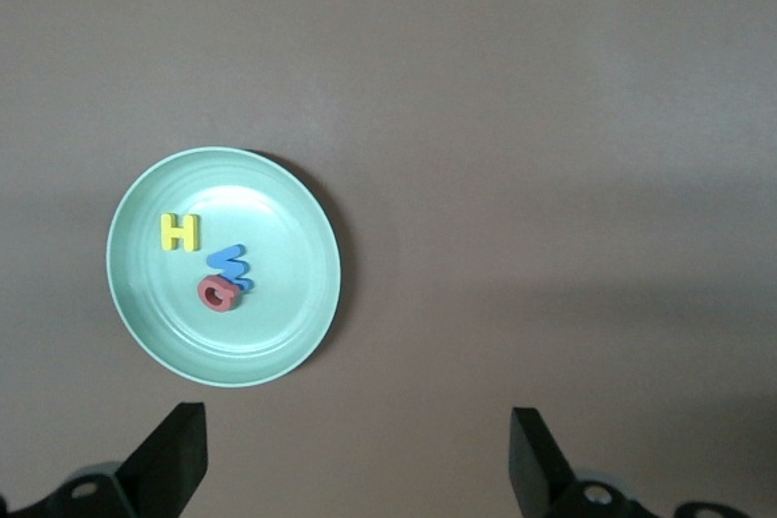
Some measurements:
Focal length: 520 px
Along the gripper's pointing direction, the mint green plate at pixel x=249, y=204 lies ahead of the fingertips by 27.2 centimeters.
From the hand camera's perspective, the mint green plate is offset from the gripper centerline by 6.6 centimeters up.
To be in line with the mint green plate, the fingertips should slide 10.8 centimeters to the left.
